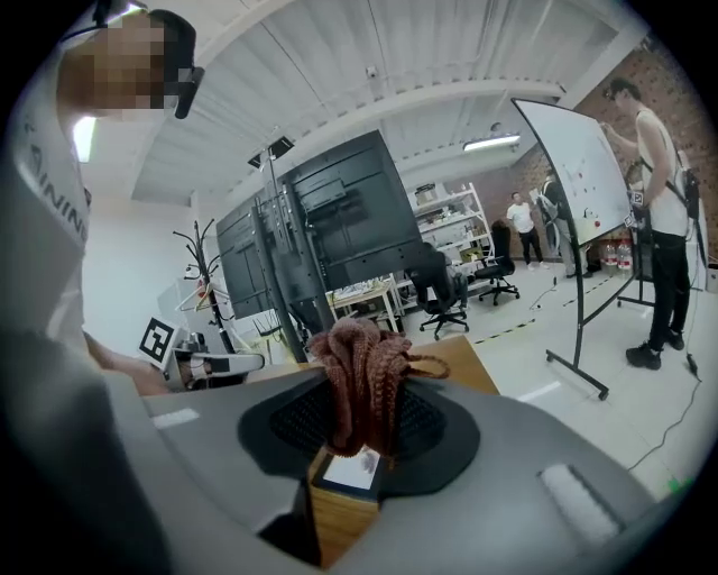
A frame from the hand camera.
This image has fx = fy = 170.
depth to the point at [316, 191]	0.635 meters.
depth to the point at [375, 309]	3.445 meters.
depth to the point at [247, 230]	0.750 meters.
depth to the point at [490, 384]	0.264 meters.
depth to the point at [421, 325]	2.266 meters.
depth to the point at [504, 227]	1.881 meters.
